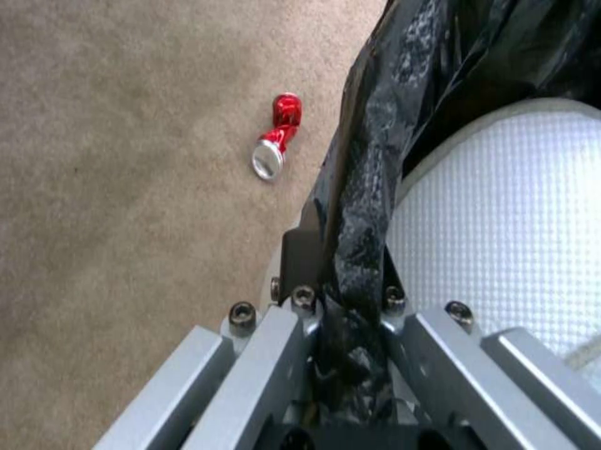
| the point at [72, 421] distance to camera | 33 centimeters |
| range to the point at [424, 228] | 17 centimeters |
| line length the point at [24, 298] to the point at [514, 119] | 48 centimeters |
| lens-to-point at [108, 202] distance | 42 centimeters |
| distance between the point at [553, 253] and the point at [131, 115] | 52 centimeters |
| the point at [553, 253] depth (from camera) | 15 centimeters |
